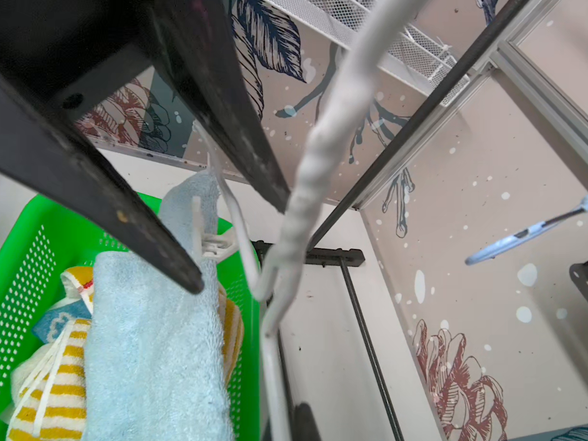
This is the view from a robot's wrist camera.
Out of point (419, 328) and point (569, 366), closest to the camera is point (569, 366).
Out of point (259, 161) and point (318, 81), the one further from the camera is point (318, 81).
Point (441, 373) sits 24.5 inches from the camera.
The distance from the camera to point (414, 219) is 29.2 inches.
Taking depth into account, point (569, 366) and point (441, 373) are 8.2 inches apart.
From the viewpoint of this photo, point (442, 277) is 26.0 inches away.
distance from point (318, 81) to point (259, 161) is roughly 22.7 inches
The vector from point (442, 277) to point (414, 219) has a length of 5.5 inches.
